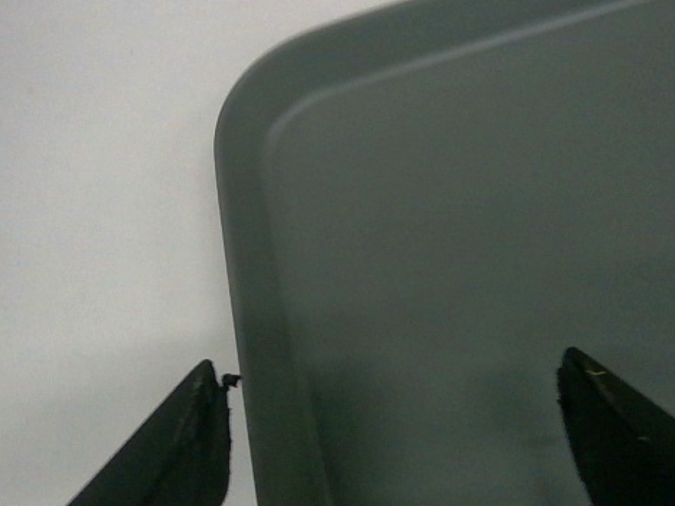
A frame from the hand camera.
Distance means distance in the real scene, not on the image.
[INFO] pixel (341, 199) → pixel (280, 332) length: 43 millimetres
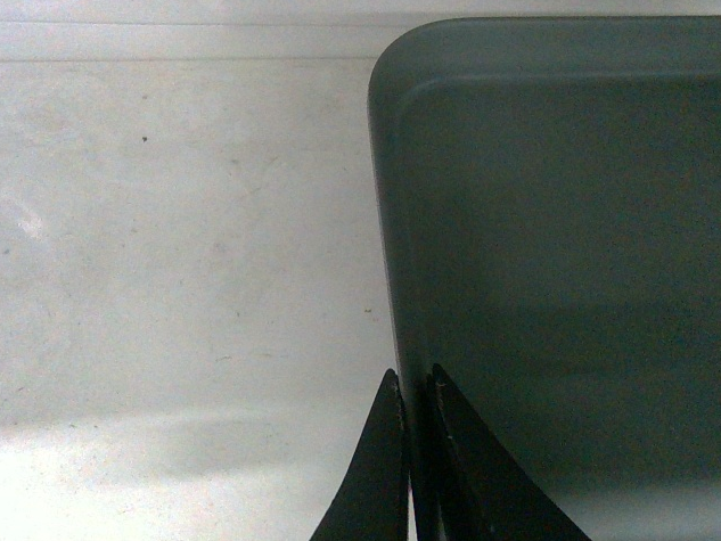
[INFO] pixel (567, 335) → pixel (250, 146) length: 174 millimetres
